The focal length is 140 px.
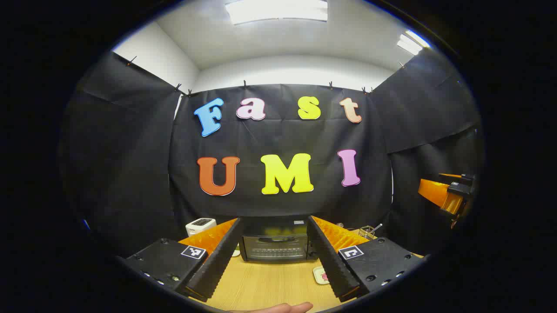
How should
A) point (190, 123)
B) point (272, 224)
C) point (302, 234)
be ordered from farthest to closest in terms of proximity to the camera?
point (190, 123), point (272, 224), point (302, 234)

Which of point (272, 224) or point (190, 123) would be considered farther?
point (190, 123)

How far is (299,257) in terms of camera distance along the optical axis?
433 mm

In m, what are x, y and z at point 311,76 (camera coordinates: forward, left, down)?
(1.466, -0.450, -1.217)

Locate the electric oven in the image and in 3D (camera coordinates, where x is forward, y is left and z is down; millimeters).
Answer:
(275, 247), at (448, 4, 393)

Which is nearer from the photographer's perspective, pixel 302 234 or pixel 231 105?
pixel 302 234

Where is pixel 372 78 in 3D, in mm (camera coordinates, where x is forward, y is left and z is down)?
(1229, -1300, -1258)

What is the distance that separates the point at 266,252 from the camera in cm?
45.0

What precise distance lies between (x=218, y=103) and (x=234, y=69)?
1121mm

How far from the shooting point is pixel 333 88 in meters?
1.038

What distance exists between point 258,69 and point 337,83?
3.676 ft

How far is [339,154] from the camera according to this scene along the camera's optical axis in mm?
886

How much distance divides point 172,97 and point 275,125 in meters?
0.858

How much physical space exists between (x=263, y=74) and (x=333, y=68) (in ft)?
3.236

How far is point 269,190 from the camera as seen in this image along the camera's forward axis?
83.5 centimetres

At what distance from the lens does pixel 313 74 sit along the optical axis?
1.468 m

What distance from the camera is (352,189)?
0.822 meters

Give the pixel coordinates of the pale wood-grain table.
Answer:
(270,284)

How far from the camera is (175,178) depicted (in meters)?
0.750
